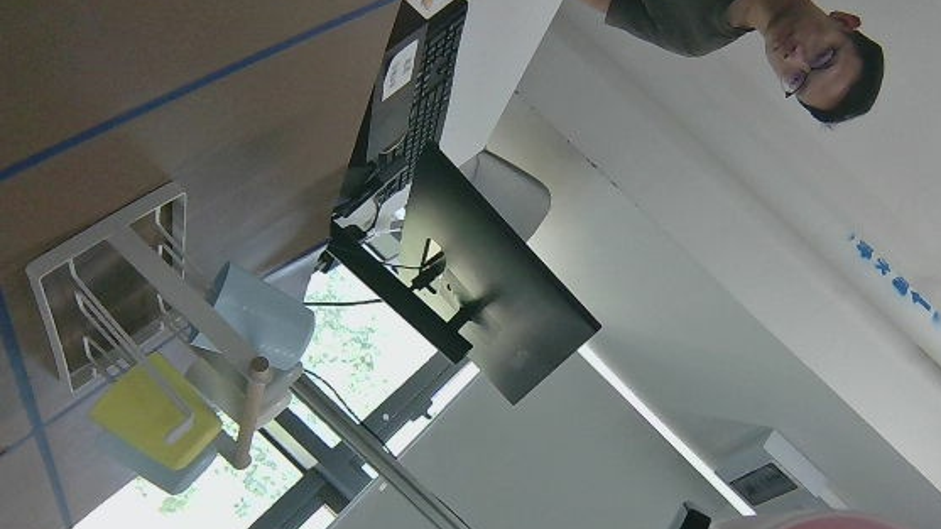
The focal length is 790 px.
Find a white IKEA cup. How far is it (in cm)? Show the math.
Pixel: (261, 313)
Opposite edges: (220, 270), (305, 351)
Apparent size = √((305 - 220)² + (351 - 270)²) = 117 px
Real size ≈ 9.3 cm
Distance from the camera = focal length × real size / apparent size = 790 × 9.3 / 117 = 62.8 cm
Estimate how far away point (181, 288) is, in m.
0.61
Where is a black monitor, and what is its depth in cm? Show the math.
Pixel: (470, 288)
Opposite edges: (404, 220), (546, 376)
Apparent size = √((546 - 404)² + (376 - 220)²) = 211 px
Real size ≈ 31.4 cm
Distance from the camera = focal length × real size / apparent size = 790 × 31.4 / 211 = 117.6 cm
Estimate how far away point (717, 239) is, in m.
2.41
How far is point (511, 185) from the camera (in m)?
2.33
